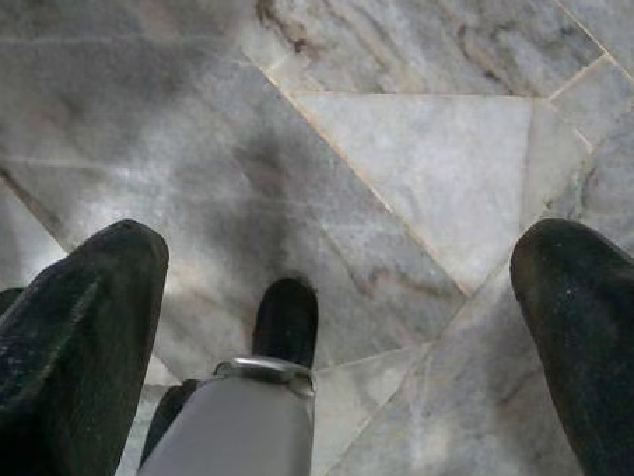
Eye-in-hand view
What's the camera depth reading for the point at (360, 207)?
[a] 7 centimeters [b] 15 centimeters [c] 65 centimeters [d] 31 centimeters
[c]
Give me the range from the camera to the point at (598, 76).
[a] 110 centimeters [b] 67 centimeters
[b]
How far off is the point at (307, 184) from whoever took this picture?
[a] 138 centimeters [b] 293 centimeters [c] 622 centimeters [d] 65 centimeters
[d]
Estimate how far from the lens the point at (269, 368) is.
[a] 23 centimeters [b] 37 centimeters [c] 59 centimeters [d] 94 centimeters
[b]
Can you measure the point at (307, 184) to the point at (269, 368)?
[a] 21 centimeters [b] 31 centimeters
[b]
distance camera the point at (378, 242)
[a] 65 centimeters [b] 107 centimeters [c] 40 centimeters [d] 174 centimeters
[a]
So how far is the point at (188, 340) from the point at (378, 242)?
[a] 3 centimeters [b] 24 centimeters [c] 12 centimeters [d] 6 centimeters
[b]
